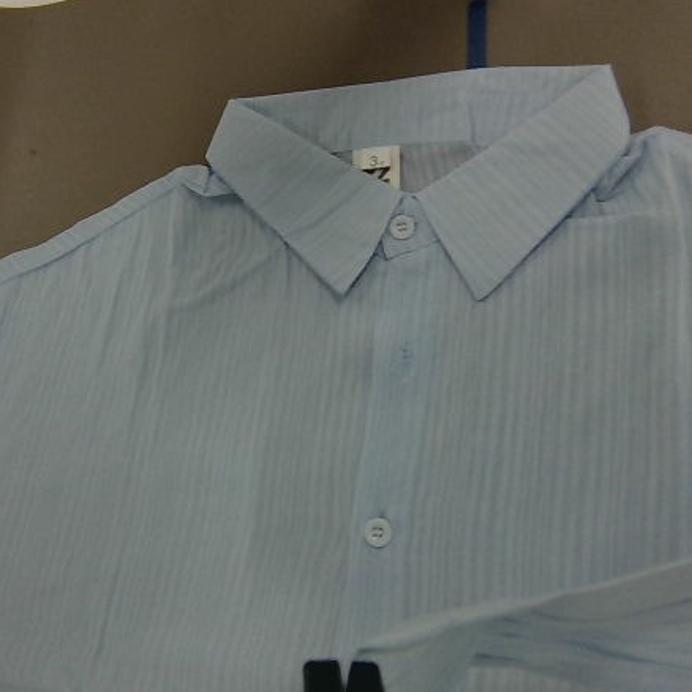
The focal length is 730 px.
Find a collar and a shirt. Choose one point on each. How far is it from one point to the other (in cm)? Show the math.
Collar: pixel (552, 124), depth ≈ 34.9 cm
Shirt: pixel (443, 430), depth ≈ 32.9 cm
Difference across the image ≈ 15.4 cm
Depth difference = 34.9 − 32.9 = 2.0 cm
Straight-line distance = √(difference across the image² + depth difference²) = √(15.4² + 2.0²) = 15.5 cm
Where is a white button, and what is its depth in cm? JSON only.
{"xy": [376, 530], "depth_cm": 32.4}
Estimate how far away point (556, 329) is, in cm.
32.6
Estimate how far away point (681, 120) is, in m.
0.335
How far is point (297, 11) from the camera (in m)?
0.428
